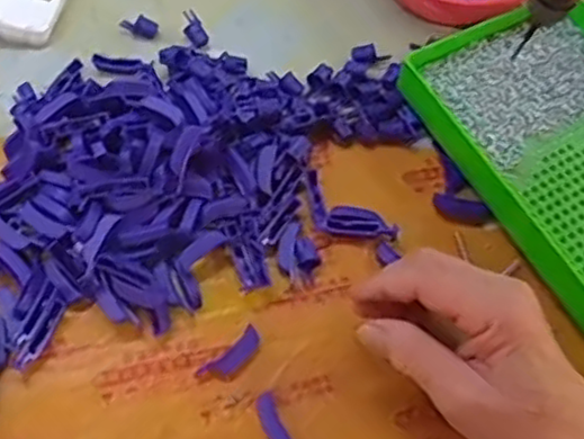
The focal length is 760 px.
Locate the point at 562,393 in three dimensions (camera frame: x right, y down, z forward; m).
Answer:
(0.124, 0.079, 0.391)

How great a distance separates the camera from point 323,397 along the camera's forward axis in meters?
0.446

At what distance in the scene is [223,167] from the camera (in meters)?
0.480

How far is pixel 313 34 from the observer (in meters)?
0.575

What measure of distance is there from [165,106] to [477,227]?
0.211 m

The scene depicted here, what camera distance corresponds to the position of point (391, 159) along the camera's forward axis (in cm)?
51.9

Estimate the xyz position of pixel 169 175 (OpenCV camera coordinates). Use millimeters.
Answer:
(-75, -27, 457)

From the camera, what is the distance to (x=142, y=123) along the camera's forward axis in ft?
1.513

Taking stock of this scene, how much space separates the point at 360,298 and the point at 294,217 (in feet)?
0.280

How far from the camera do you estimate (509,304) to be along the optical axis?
393 millimetres

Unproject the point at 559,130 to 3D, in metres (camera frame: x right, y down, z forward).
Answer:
(0.175, -0.062, 0.532)

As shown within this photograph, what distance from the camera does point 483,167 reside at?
1.596 ft

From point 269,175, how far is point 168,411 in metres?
0.153

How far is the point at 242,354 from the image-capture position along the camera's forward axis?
1.462 ft

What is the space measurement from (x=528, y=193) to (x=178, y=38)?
257mm

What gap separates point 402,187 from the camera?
51.2 cm

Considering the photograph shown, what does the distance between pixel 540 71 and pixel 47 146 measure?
33.6 centimetres
